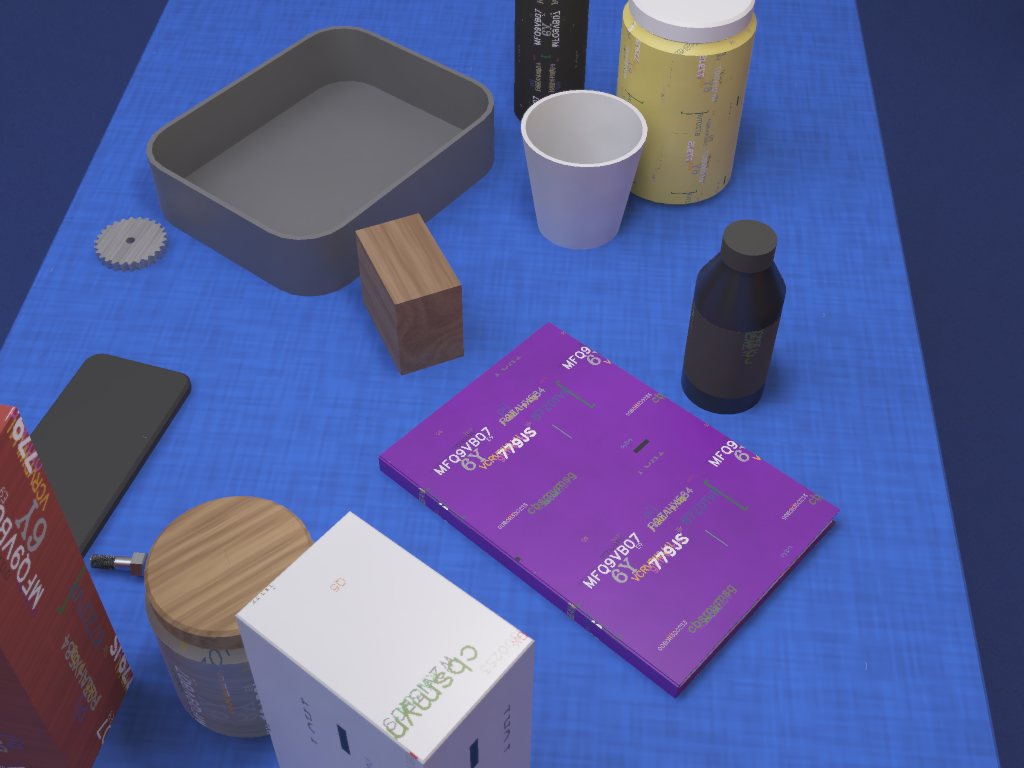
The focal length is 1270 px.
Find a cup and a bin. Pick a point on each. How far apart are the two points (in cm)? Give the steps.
Cup: pixel (582, 190), depth ≈ 82.6 cm
Bin: pixel (321, 155), depth ≈ 93.9 cm
Difference across the image ≈ 19.2 cm
Depth difference = 93.9 − 82.6 = 11.3 cm
Straight-line distance = √(difference across the image² + depth difference²) = √(19.2² + 11.3²) = 22.3 cm
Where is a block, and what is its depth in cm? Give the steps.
Location: (411, 293)
Edge pixels: (389, 221), (434, 364)
Size in pixels = √((434 − 389)² + (364 − 221)²) = 150 px
Actual size ≈ 9.4 cm
Depth = focal length × actual size ÷ size in pixels = 1270 × 9.4 ÷ 150 = 79.6 cm
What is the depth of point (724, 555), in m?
0.692
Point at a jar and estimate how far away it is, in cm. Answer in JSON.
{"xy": [207, 598], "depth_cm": 57.3}
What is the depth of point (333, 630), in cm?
48.9
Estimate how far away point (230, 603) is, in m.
0.571
